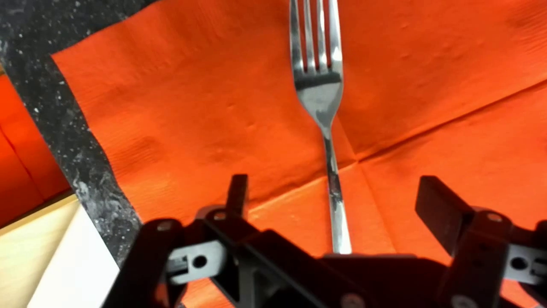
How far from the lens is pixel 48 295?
344 mm

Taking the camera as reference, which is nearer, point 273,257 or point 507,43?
point 273,257

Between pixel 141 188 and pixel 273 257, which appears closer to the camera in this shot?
pixel 273 257

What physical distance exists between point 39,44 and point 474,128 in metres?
0.24

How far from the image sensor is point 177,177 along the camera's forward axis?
178mm

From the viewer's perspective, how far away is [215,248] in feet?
0.37

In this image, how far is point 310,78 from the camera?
16.6 centimetres

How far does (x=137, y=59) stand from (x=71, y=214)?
247 mm

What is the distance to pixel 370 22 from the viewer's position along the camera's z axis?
0.533 ft

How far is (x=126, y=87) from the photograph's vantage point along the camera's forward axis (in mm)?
171

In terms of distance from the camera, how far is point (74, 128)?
175 mm

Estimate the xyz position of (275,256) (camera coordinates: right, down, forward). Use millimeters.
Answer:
(0, 28, 87)

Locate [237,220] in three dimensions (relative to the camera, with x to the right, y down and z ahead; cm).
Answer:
(-1.4, 2.4, 11.5)

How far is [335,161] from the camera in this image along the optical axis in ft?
0.56

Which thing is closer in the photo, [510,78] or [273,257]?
[273,257]

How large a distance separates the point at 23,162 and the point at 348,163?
0.34 meters

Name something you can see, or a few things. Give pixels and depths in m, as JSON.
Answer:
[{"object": "small silvery fork", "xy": [323, 100], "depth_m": 0.168}, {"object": "orange-red mat", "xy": [192, 120], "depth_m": 0.173}]

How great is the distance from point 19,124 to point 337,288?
0.37 metres
